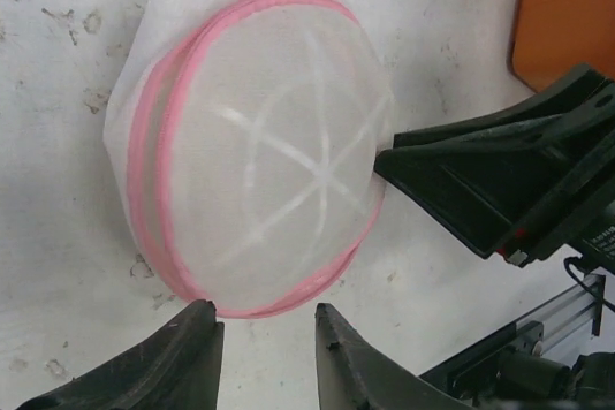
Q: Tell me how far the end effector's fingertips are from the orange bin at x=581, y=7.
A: 396 mm
